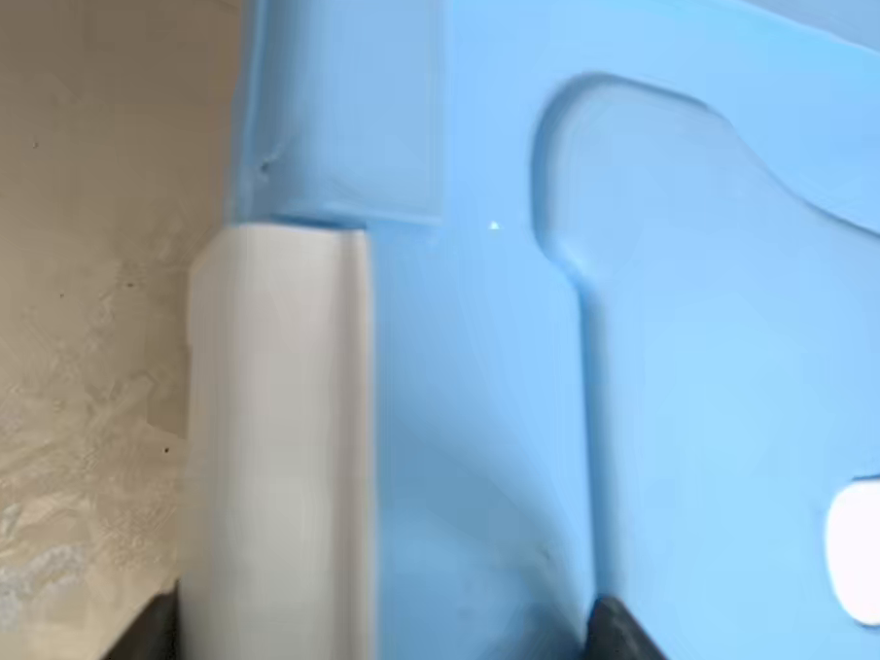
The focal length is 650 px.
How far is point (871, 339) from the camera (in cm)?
13.9
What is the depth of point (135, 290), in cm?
24.7
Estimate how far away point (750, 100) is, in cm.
13.9
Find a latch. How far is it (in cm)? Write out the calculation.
Location: (281, 507)
Opposite edges: (187, 545), (373, 545)
Span in pixels = 373 - 187 = 186 px
True span ≈ 2.2 cm
Depth = focal length * true span / span in pixels = 650 * 2.2 / 186 = 7.7 cm
